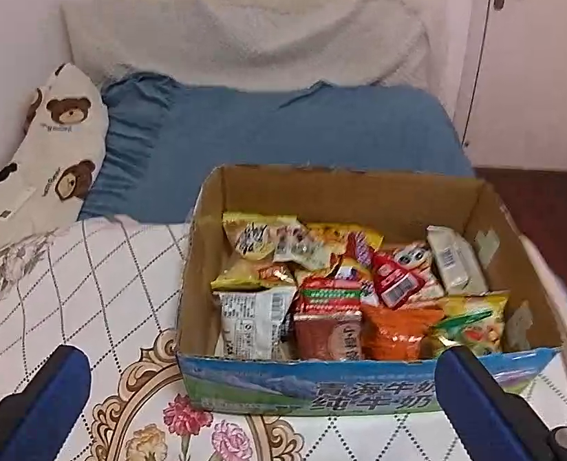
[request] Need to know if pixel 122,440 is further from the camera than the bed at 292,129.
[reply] Nope.
